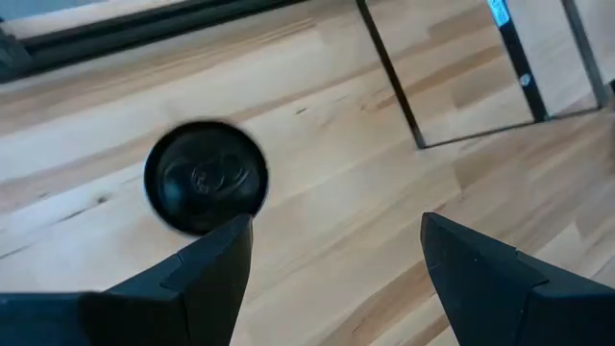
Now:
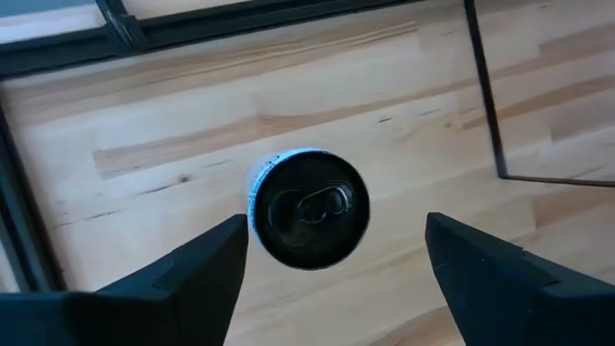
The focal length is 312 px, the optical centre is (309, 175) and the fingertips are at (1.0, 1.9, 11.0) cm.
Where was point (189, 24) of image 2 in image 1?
[80, 39]
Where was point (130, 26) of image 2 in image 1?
[9, 47]
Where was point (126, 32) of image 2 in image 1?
[5, 52]
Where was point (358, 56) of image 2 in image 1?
[265, 54]
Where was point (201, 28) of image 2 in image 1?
[94, 42]
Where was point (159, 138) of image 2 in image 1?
[66, 161]
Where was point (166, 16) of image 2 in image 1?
[52, 33]
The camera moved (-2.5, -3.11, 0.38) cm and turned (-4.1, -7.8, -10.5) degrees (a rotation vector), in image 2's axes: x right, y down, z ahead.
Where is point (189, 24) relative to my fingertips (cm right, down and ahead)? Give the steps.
Same point in image 1: (80, 39)
Lens distortion: small
With the camera's turn undone = (80, 39) rotated by (4.1, 7.8, 10.5) degrees = (161, -11)
Disparity in y = -11 - 24 = -35 px
Pixels from centre = -11 - 175 = -186 px
Depth = (focal length * move down - pixels from centre * move ahead) / disparity = (312 * (-3.11) - (-186) * 0.38) / (-35) = (-970.32 - (-70.68)) / (-35) = -899.64 / (-35) = 25.7 cm
Right of the camera ≈ -10.0 cm
Down from the camera ≈ -12.6 cm
From the fingertips = (right, down, depth) - fingertips = (-10.0, -12.6, 25.7) - (1.0, 1.9, 11.0) = (-11.0, -14.5, 14.7) cm
Between the fingers? no
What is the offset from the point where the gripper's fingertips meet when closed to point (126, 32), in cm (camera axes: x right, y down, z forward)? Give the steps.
Same point in image 1: (5, 52)
Lens distortion: small
With the camera's turn undone = (5, 52) rotated by (4.1, 7.8, 10.5) degrees = (96, -6)
Disparity in y = -6 - 32 = -38 px
Pixels from centre = -6 - 175 = -181 px
Depth = (focal length * move down - pixels from centre * move ahead) / disparity = (312 * (-3.11) - (-181) * 0.38) / (-38) = (-970.32 - (-68.78)) / (-38) = -901.54 / (-38) = 23.7 cm
Right of the camera ≈ -14.1 cm
Down from the camera ≈ -11.1 cm
From the fingertips = (right, down, depth) - fingertips = (-14.1, -11.1, 23.7) - (1.0, 1.9, 11.0) = (-15.1, -13.0, 12.7) cm
Between the fingers? no
